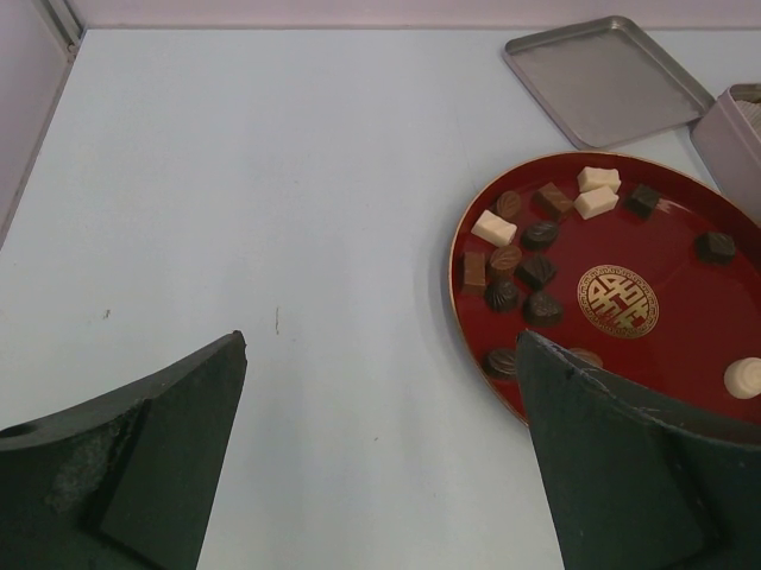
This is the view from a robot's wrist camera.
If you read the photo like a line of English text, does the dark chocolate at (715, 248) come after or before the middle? after
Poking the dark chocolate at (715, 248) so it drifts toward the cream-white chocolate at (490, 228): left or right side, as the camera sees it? right
